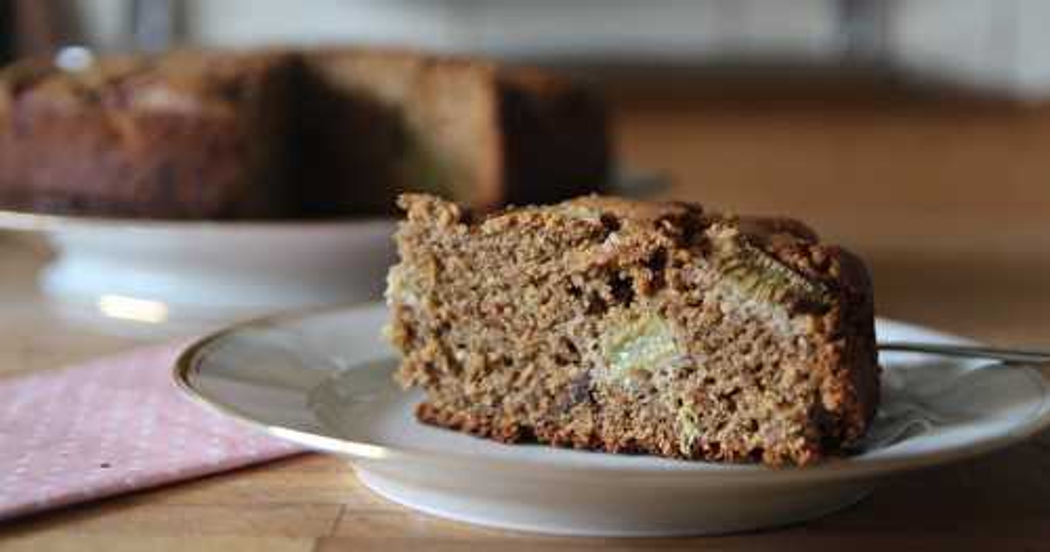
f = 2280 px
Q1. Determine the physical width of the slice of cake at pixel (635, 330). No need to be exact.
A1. 5 centimetres

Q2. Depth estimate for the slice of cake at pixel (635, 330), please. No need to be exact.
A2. 49 centimetres

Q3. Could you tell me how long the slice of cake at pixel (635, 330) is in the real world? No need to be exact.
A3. 11 centimetres

